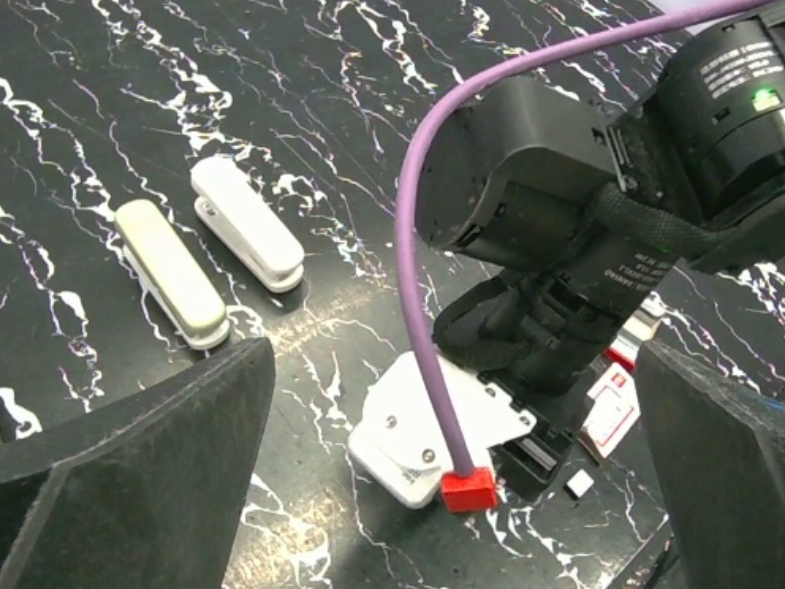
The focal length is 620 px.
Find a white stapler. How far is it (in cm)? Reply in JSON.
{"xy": [249, 224], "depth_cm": 43.3}
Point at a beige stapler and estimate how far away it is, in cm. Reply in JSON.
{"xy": [170, 273], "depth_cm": 39.8}
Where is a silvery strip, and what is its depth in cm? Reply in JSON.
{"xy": [537, 455], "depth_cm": 28.5}
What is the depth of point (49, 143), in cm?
48.5
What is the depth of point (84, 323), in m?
0.412
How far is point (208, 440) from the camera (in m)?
0.111
